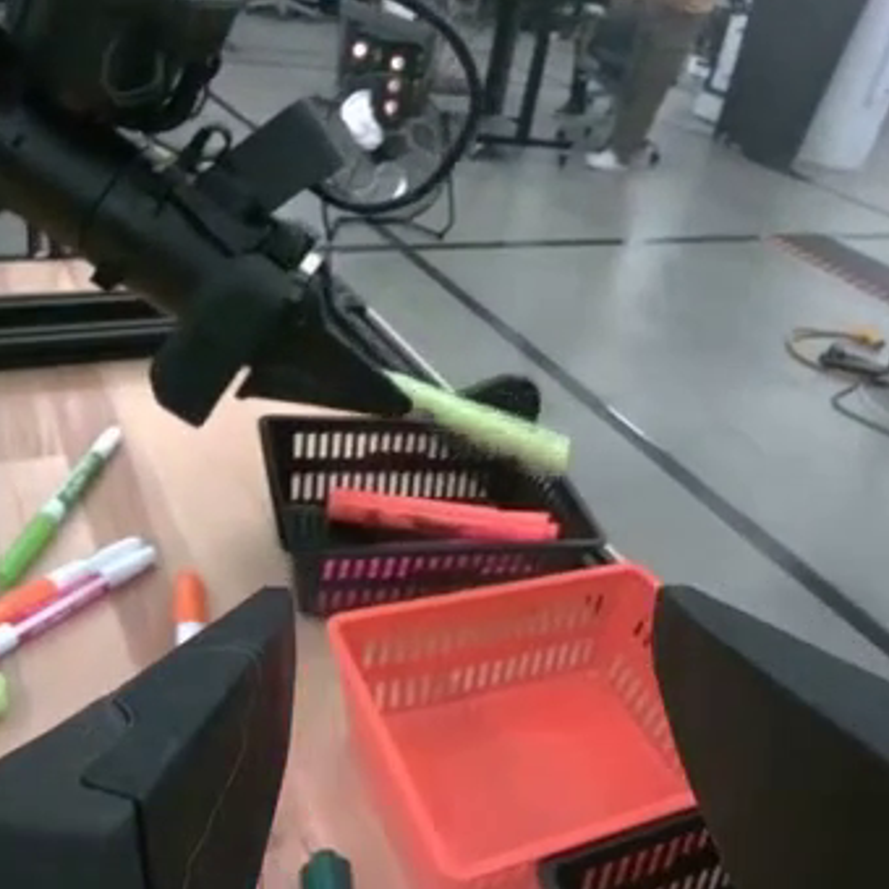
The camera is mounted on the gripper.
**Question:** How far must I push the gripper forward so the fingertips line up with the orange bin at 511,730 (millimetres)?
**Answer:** I'd say 205 mm.

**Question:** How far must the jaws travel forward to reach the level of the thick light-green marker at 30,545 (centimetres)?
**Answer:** About 26.9 cm, forward only.

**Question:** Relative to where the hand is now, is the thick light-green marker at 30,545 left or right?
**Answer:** From what I can see, left.

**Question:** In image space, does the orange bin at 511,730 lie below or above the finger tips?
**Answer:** In the picture, the orange bin at 511,730 is below the finger tips.

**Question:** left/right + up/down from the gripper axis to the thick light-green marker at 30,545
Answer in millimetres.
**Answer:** You'd move 185 mm left and 120 mm down.

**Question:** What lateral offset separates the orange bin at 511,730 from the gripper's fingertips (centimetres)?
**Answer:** About 3.9 cm right.

